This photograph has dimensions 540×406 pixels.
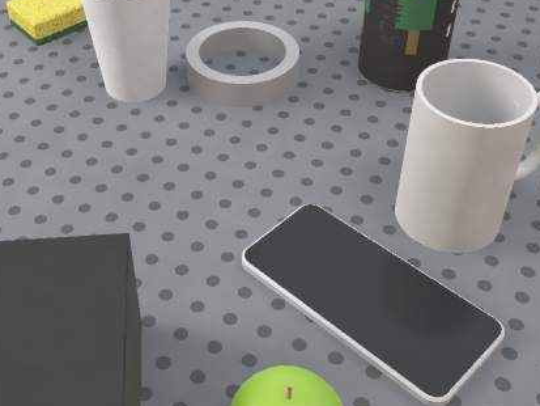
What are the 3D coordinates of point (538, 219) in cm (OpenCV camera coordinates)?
(18.6, 1.1, 56.4)

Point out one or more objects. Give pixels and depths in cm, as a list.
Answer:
- can [408, 11]: 60.8 cm
- sponge [49, 12]: 70.9 cm
- box [26, 384]: 36.0 cm

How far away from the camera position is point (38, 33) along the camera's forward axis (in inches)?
27.64

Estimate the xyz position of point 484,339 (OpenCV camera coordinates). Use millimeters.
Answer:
(126, 80, 479)

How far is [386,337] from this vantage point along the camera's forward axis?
47.8 centimetres

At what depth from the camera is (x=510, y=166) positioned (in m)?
0.495

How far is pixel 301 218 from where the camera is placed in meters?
0.547

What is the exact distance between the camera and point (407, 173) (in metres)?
0.525

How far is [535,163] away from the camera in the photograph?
551mm

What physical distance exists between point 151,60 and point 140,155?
8.2 cm

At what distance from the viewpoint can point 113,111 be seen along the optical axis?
64.2cm

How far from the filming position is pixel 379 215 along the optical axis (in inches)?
22.14
